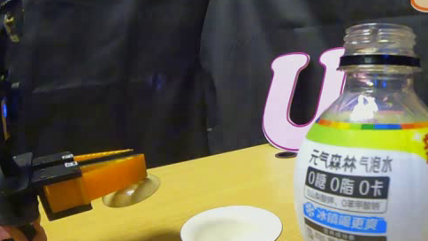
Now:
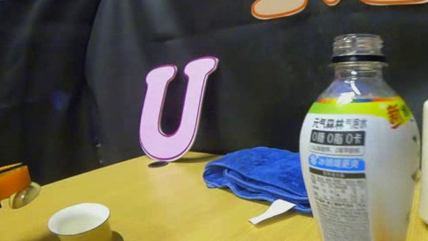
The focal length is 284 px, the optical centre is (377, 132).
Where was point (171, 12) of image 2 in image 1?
[300, 0]
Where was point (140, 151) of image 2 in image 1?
[262, 140]
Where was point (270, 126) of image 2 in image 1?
hidden
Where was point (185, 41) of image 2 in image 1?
[318, 29]
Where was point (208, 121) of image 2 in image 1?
hidden
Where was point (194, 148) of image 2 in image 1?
hidden
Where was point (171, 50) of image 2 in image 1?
[302, 38]
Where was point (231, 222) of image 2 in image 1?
hidden
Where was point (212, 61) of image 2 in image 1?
hidden
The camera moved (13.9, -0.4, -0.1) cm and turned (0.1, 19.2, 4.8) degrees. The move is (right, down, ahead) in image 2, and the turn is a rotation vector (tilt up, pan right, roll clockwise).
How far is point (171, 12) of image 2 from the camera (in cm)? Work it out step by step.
Match in image 1: (300, 0)
Lens distortion: too large to triangulate
Depth by eye: about 63.8 cm
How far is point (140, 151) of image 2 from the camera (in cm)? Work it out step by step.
Match in image 1: (262, 140)
Lens distortion: too large to triangulate
Depth by eye: about 71.3 cm
